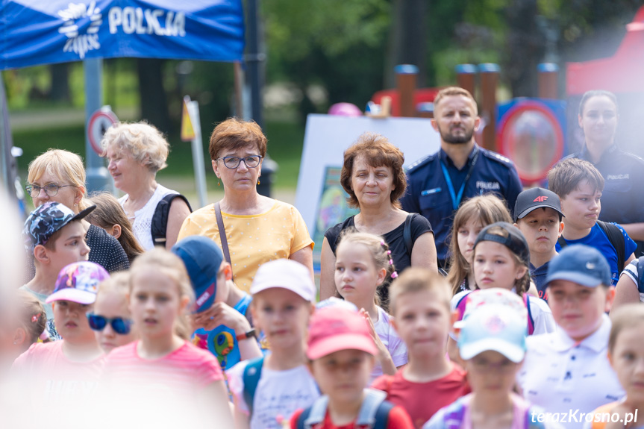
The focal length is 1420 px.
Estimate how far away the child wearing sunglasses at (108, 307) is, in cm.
615.6
